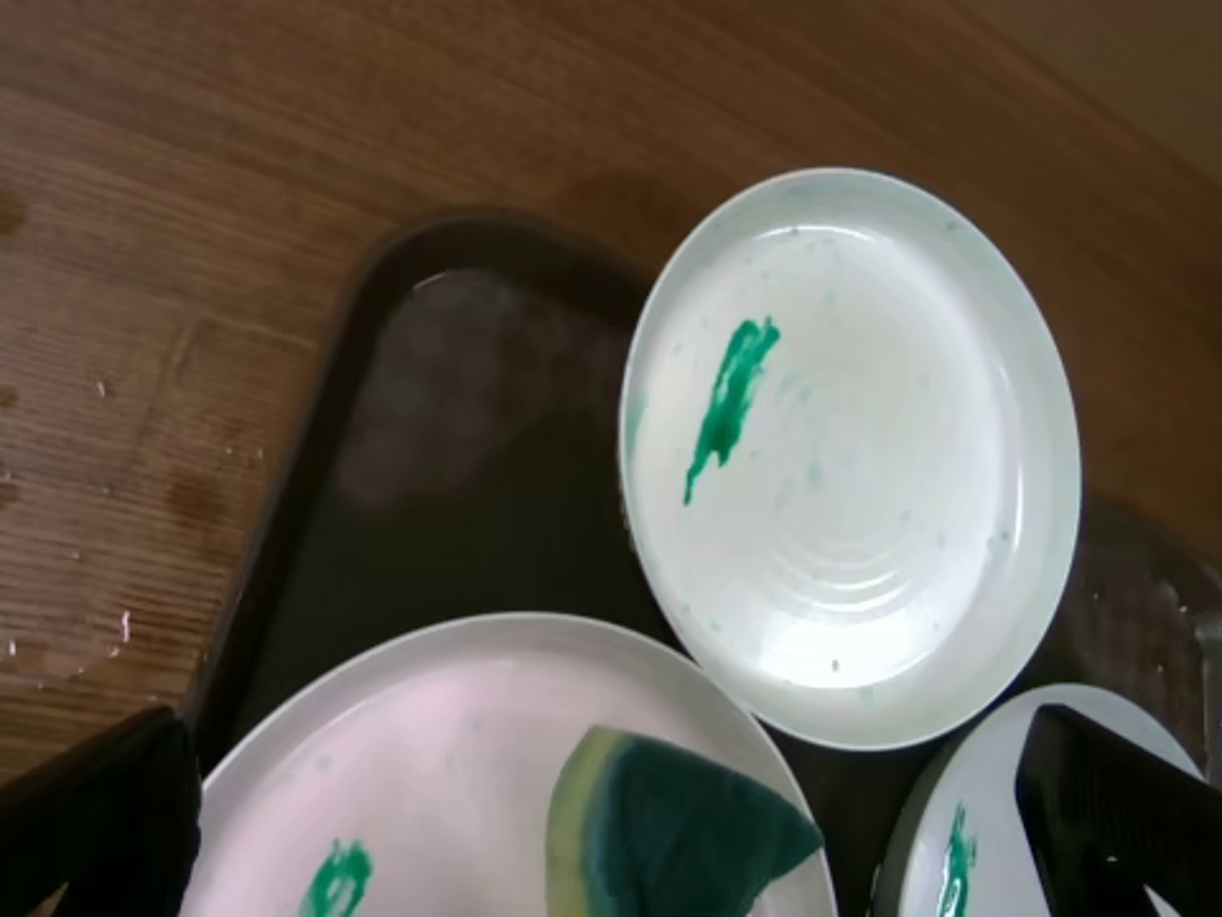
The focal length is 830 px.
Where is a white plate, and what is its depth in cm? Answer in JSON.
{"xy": [854, 556], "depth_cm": 28.7}
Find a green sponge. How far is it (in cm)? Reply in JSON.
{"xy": [673, 836], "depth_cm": 20.8}
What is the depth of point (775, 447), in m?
0.276
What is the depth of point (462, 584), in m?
0.230
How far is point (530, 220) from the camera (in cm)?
26.7
